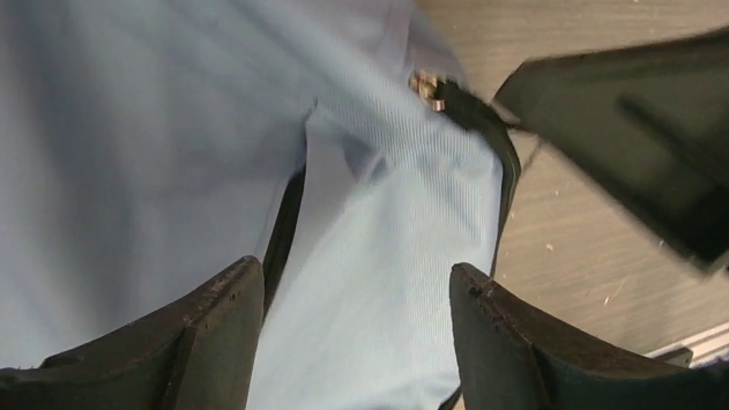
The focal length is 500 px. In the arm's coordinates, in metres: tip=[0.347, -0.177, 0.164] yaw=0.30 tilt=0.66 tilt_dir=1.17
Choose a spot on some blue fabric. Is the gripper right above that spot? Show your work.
Blue fabric: at (126, 68)
Where the gripper would land: (319, 232)
Error right in the image ≈ -0.051 m
Error up in the image ≈ 0.055 m
Image right, in the arm's axes = (cos(yaw), sin(yaw)) = (cos(0.30), sin(0.30)) = (0.955, 0.296)
Image up, in the arm's axes = (-sin(yaw), cos(yaw)) = (-0.296, 0.955)
Move = error right * image right + error up * image up = -0.051 * (0.955, 0.296) + 0.055 * (-0.296, 0.955) = (-0.065, 0.037) m
New position = tip + move = (0.347, -0.177) + (-0.065, 0.037) = (0.282, -0.140) m
Length of the move = sqrt((-0.065)^2 + 0.037^2) = 0.075 m
Lined up (within 0.02 m)? 0.075 >= 0.02, so no
